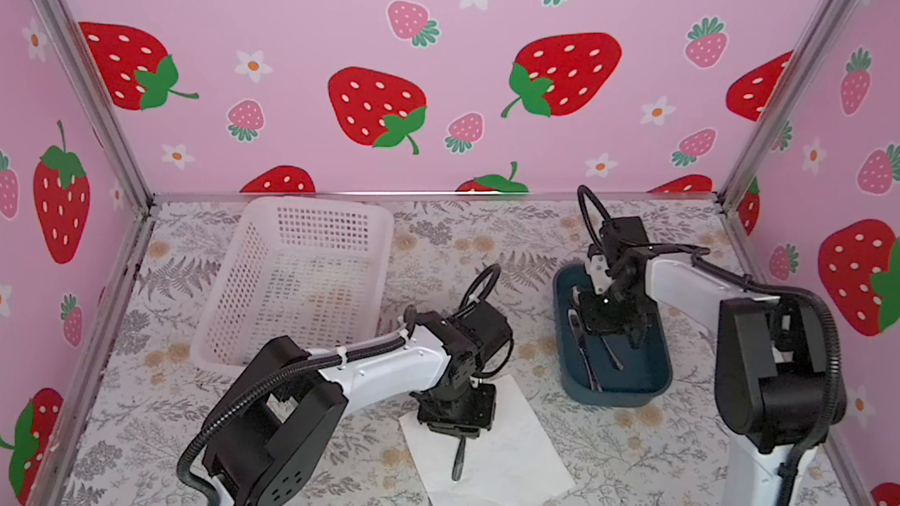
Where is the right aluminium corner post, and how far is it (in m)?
(814, 78), 1.036 m
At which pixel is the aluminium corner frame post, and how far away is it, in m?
(135, 153), 1.194 m
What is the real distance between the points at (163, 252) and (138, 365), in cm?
24.5
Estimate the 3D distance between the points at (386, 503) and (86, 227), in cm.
69.6
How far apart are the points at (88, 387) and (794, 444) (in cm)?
99.1
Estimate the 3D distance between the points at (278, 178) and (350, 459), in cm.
60.3
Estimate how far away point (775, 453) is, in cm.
57.9
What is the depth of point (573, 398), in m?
0.955
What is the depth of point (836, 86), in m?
0.976
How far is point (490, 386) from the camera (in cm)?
85.0
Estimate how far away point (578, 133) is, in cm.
116.7
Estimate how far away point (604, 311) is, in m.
0.935
